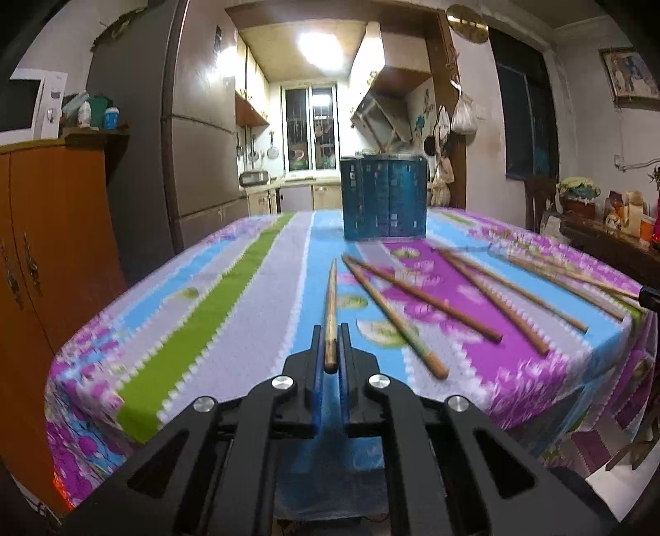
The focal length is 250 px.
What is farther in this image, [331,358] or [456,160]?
[456,160]

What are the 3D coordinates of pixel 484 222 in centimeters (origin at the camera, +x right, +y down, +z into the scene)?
(39.8, -13.0, 55.9)

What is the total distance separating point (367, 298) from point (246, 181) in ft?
10.197

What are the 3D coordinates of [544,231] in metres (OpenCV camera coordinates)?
(1.520, -0.293, 1.307)

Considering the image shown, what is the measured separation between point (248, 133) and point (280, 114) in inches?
20.50

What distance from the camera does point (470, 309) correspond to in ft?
0.625

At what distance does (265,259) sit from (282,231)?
173 mm

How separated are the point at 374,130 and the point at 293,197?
4.121ft

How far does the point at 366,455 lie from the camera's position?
0.100 meters

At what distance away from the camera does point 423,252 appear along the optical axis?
0.344 m

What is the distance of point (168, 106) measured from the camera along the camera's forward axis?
1.820 feet

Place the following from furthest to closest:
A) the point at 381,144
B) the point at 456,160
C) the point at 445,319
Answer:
the point at 381,144, the point at 456,160, the point at 445,319

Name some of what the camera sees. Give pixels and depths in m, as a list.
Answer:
- striped tablecloth [231,297]: 0.242 m
- blue holder [384,198]: 0.387 m

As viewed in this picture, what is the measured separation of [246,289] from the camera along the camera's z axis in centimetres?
25.8

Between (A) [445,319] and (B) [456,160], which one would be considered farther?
(B) [456,160]

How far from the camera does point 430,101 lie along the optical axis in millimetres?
1500

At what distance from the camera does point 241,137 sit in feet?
9.303

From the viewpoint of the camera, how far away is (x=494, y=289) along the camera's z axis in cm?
21.9
